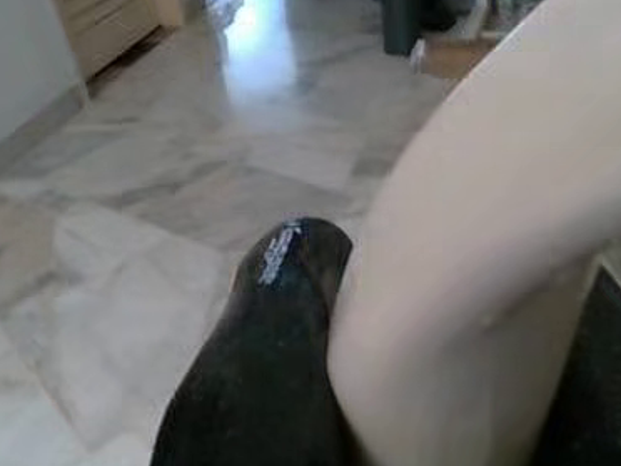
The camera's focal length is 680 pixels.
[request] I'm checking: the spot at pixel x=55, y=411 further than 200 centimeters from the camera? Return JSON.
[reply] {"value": false}
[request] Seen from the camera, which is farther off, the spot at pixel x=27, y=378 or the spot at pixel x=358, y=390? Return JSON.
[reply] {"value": "spot at pixel x=27, y=378"}
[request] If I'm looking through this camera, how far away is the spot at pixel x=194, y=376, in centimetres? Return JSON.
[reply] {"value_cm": 6.8}
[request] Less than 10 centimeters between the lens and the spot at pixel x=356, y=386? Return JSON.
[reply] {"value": true}
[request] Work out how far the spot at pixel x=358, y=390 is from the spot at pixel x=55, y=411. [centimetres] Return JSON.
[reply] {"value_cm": 118.4}
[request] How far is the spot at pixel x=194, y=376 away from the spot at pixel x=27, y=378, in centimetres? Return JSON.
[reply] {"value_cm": 125.8}
